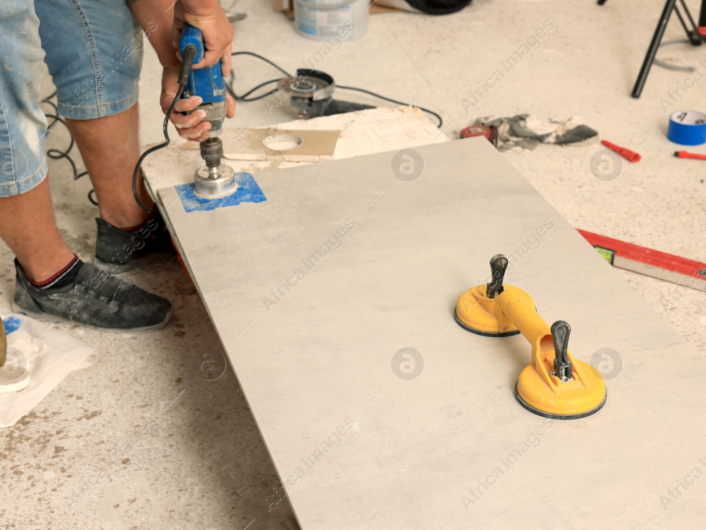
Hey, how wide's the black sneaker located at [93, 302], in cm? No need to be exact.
Somewhere near 10 centimeters.
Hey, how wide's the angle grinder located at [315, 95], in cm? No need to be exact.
Somewhere near 11 centimeters.
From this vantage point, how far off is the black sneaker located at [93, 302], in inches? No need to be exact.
The black sneaker located at [93, 302] sits about 76 inches away.
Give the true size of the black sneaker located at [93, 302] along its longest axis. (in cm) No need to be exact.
I'd guess 28 centimeters.
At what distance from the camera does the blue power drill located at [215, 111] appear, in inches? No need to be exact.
It's about 72 inches away.
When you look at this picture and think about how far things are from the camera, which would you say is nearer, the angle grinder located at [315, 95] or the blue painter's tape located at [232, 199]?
That's the blue painter's tape.
